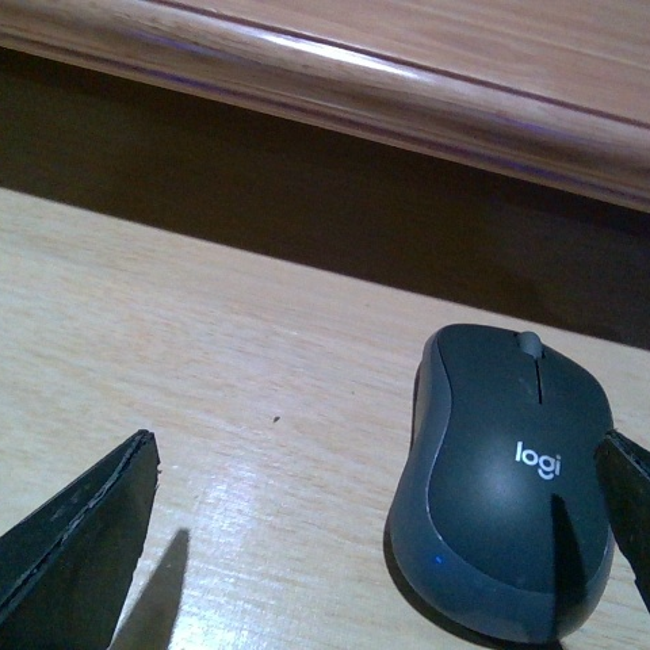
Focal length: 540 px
To line up on the mouse, the camera view shows the gripper should go down.
The distance between the lens and the mouse is 12 centimeters.
Measured sideways from the fingers, the position of the mouse is 3 centimeters right.
